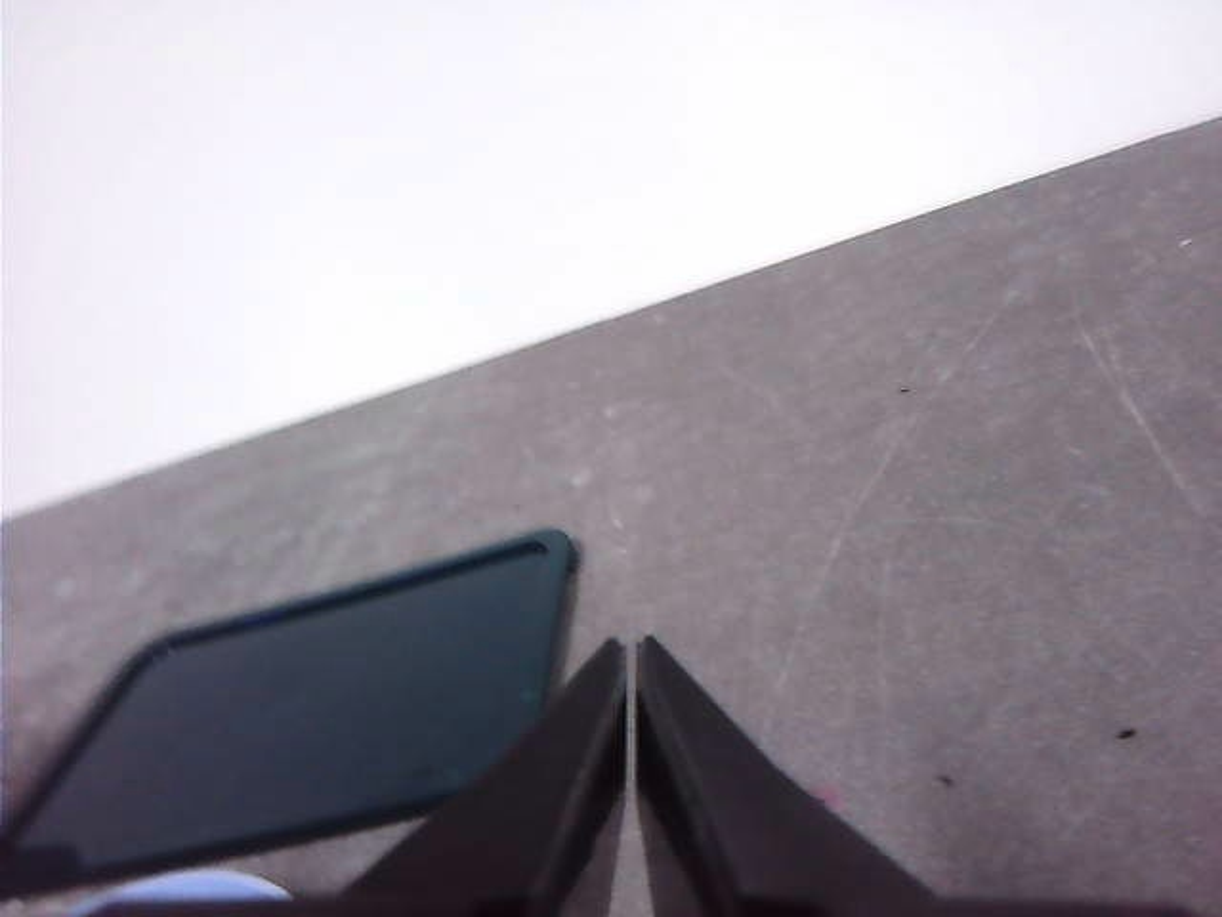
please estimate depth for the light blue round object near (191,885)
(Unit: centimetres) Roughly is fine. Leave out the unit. 31
